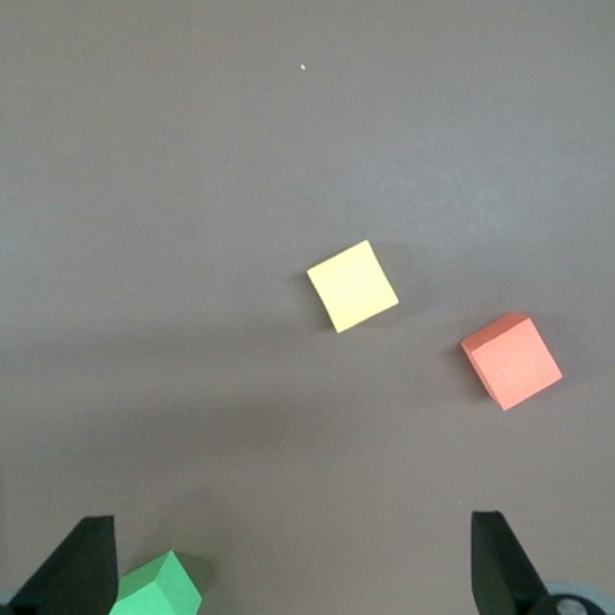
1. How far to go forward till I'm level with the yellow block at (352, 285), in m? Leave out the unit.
0.369
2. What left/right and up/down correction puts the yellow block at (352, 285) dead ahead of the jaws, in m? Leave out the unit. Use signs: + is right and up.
+0.031, +0.034
